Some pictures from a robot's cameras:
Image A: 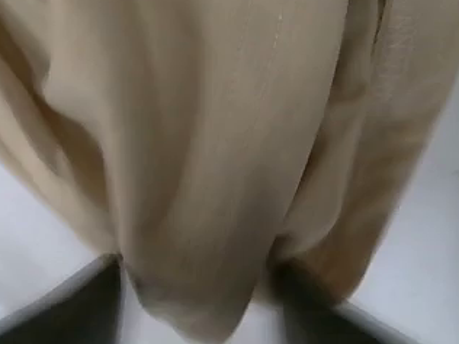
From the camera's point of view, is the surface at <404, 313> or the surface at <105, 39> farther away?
surface at <404, 313>
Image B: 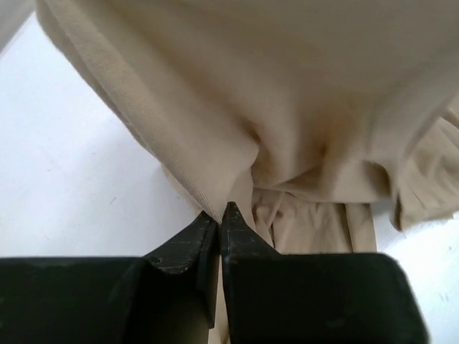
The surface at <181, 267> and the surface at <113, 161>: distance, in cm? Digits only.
31.5
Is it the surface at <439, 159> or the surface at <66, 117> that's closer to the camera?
surface at <439, 159>
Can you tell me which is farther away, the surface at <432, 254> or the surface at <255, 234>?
surface at <432, 254>
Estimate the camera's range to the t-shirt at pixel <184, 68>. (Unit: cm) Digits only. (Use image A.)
13.0
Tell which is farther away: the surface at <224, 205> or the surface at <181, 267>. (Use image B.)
surface at <224, 205>
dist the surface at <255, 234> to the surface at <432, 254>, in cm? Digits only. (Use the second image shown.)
26.8
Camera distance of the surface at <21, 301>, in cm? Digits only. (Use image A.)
38.8
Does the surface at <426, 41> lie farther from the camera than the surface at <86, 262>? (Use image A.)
no
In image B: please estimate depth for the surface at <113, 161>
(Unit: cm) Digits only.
35.1
